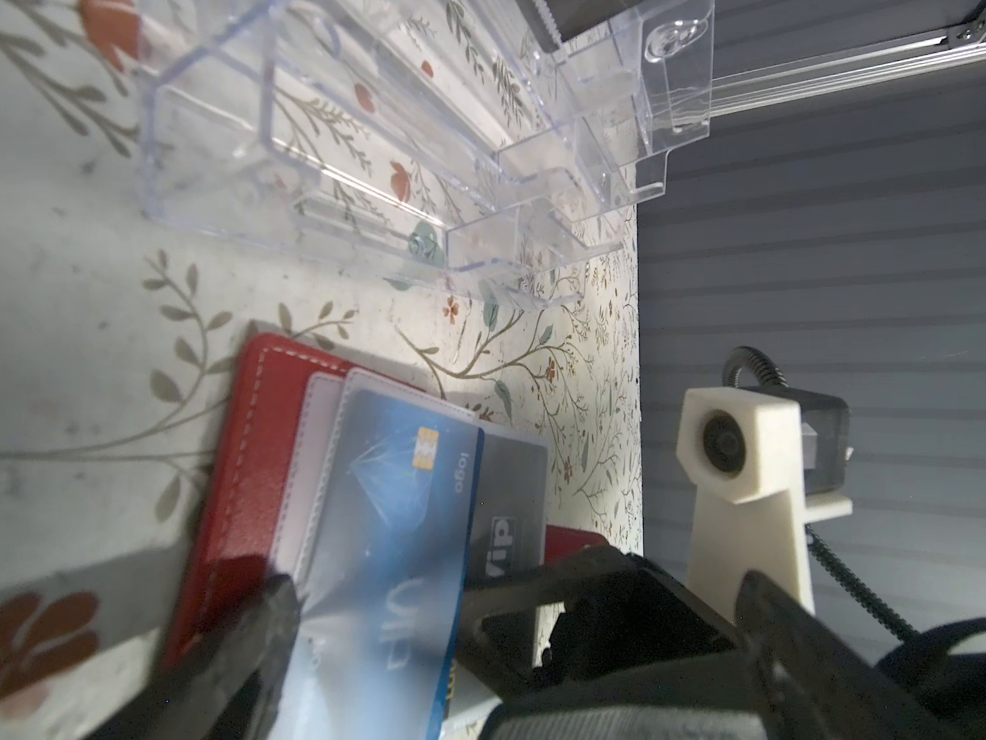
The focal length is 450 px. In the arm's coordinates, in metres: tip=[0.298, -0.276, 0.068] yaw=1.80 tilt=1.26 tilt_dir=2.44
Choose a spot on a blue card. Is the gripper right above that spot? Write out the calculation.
Blue card: pixel (388, 516)
Where the gripper would land: (374, 572)
Error right in the image ≈ 0.004 m
Error up in the image ≈ 0.012 m
Image right, in the arm's axes = (cos(yaw), sin(yaw)) = (cos(1.80), sin(1.80)) = (-0.227, 0.974)
Image up, in the arm's axes = (-sin(yaw), cos(yaw)) = (-0.974, -0.227)
Move = error right * image right + error up * image up = 0.004 * (-0.227, 0.974) + 0.012 * (-0.974, -0.227) = (-0.013, 0.001) m
Goal = tip + move = (0.298, -0.276) + (-0.013, 0.001) = (0.285, -0.275) m
Length of the move = sqrt((-0.013)^2 + 0.001^2) = 0.013 m
Lined up (within 0.02 m)? 0.013 < 0.02, so yes
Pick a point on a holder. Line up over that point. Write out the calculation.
Holder: pixel (242, 441)
Where the gripper would land: (374, 572)
Error right in the image ≈ -0.032 m
Error up in the image ≈ 0.032 m
Image right, in the arm's axes = (cos(yaw), sin(yaw)) = (cos(1.80), sin(1.80)) = (-0.227, 0.974)
Image up, in the arm's axes = (-sin(yaw), cos(yaw)) = (-0.974, -0.227)
Move = error right * image right + error up * image up = -0.032 * (-0.227, 0.974) + 0.032 * (-0.974, -0.227) = (-0.024, -0.038) m
Goal = tip + move = (0.298, -0.276) + (-0.024, -0.038) = (0.274, -0.314) m
Length of the move = sqrt((-0.024)^2 + (-0.038)^2) = 0.045 m
Lined up before the move (within 0.02 m)? 0.045 >= 0.02, so no
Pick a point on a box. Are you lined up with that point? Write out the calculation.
Box: pixel (201, 146)
Where the gripper would land: (374, 572)
Error right in the image ≈ -0.040 m
Error up in the image ≈ 0.086 m
Image right, in the arm's axes = (cos(yaw), sin(yaw)) = (cos(1.80), sin(1.80)) = (-0.227, 0.974)
Image up, in the arm's axes = (-sin(yaw), cos(yaw)) = (-0.974, -0.227)
Move = error right * image right + error up * image up = -0.040 * (-0.227, 0.974) + 0.086 * (-0.974, -0.227) = (-0.075, -0.058) m
Goal = tip + move = (0.298, -0.276) + (-0.075, -0.058) = (0.223, -0.334) m
Length of the move = sqrt((-0.075)^2 + (-0.058)^2) = 0.095 m
Lined up (within 0.02 m)? 0.095 >= 0.02, so no
